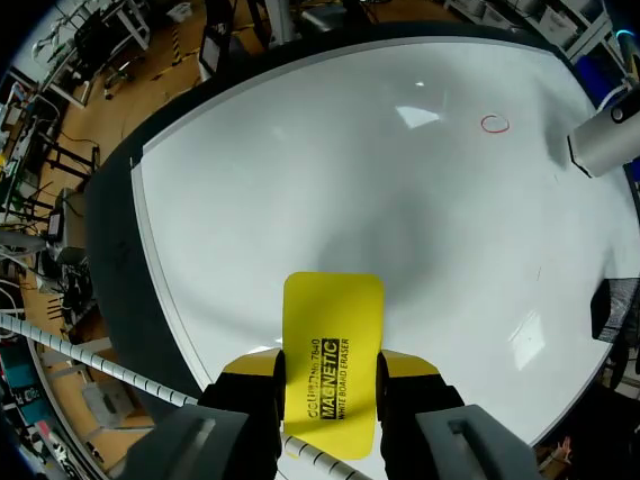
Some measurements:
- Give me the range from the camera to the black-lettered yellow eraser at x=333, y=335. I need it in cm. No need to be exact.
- About 10 centimeters.
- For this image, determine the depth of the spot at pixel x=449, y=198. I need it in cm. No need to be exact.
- 18 centimeters, roughly.
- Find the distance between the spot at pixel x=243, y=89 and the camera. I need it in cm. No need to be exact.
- 21 centimeters.
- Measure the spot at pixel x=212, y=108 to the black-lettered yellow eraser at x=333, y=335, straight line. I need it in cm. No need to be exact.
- They're about 24 centimeters apart.
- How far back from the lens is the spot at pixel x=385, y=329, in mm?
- It's 168 millimeters away.
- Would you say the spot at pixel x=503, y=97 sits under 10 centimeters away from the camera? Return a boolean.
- false
